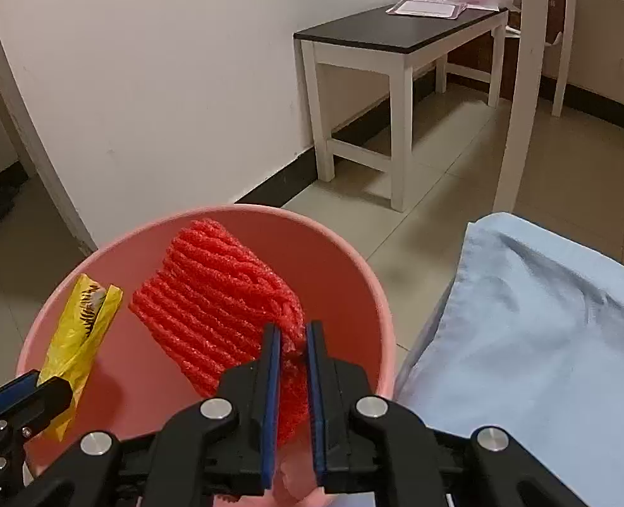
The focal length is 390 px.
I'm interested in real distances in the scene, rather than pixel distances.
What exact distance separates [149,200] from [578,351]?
30.19 inches

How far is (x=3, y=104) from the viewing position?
1.210 metres

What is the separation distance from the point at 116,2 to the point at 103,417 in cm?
63.7

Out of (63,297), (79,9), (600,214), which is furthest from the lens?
(600,214)

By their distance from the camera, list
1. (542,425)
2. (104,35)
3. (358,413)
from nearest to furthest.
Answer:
(358,413), (542,425), (104,35)

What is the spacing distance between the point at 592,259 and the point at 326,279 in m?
0.183

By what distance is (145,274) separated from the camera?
0.270m

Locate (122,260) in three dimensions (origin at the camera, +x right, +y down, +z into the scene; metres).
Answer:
(-0.137, 0.006, 0.258)

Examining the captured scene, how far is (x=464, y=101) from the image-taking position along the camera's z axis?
4.810ft

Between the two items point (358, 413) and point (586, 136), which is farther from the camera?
point (586, 136)

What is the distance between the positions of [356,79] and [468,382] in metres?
1.126

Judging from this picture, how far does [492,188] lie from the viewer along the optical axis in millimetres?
1074

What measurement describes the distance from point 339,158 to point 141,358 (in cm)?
103.2

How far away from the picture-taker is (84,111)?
21.97 inches

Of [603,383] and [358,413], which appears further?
[603,383]

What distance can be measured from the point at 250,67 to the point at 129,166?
355 millimetres

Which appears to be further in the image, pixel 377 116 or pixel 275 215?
pixel 377 116

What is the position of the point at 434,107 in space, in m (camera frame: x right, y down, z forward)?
(0.501, -0.589, 1.450)

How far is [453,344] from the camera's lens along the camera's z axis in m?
0.202

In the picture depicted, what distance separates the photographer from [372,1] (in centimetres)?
102.4

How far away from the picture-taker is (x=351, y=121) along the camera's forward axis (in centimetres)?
118.9

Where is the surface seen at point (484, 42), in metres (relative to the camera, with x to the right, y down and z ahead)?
(0.736, -0.874, 1.343)

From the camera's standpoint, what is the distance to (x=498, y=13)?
1039mm
